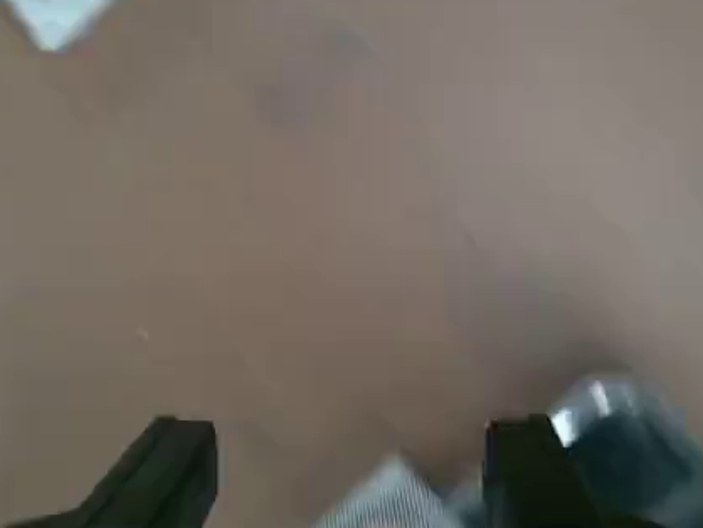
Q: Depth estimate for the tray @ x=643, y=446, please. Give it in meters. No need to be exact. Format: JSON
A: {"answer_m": 0.34}
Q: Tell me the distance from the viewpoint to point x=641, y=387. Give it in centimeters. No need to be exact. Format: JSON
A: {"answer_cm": 34}
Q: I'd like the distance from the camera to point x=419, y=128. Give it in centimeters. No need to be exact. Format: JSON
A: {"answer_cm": 40}
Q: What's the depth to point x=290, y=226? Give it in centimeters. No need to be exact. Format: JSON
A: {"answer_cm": 43}
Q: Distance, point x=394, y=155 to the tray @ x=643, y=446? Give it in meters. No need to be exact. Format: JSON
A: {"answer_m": 0.22}
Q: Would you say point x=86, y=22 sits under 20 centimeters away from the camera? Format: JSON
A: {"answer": false}
